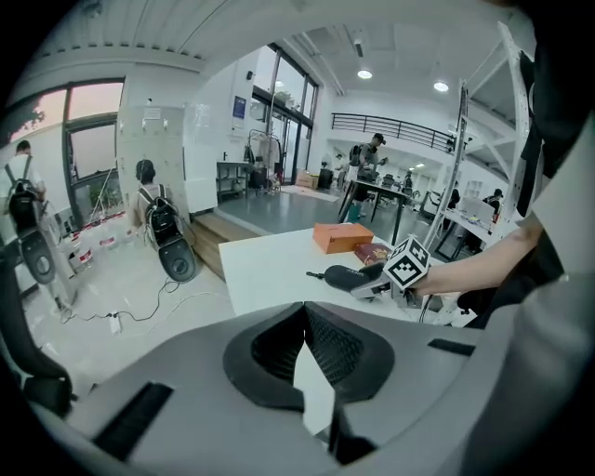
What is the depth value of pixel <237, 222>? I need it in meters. 1.992
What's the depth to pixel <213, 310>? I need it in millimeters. 1015
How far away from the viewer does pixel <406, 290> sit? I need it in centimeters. 26.9
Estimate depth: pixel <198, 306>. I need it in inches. 39.7
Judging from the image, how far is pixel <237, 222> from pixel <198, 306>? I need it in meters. 1.280
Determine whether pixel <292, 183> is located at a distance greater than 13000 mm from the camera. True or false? False.
